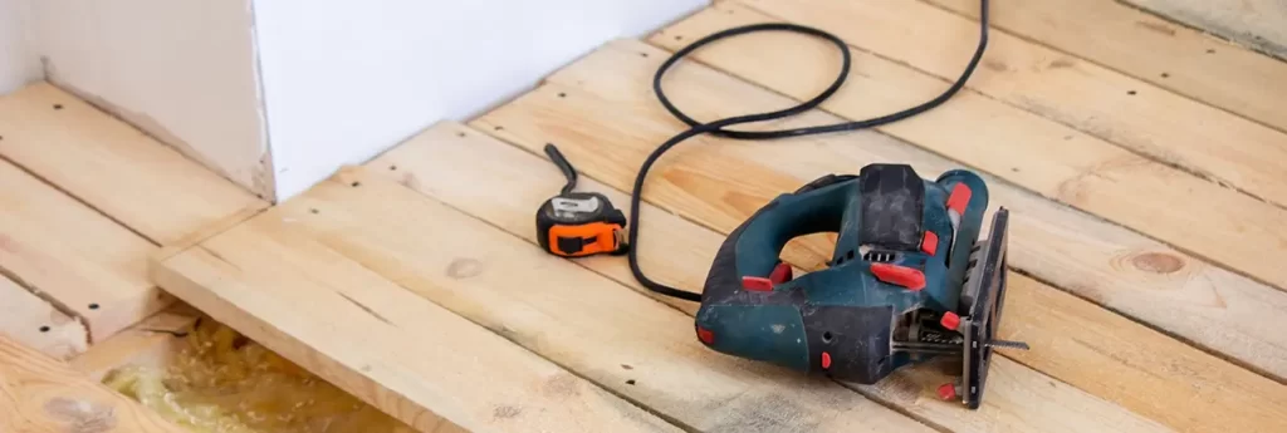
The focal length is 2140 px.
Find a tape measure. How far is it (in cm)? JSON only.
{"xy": [578, 219], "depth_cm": 156.2}
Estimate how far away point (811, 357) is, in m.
1.397
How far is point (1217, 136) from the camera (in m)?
1.766
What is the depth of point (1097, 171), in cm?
171.1
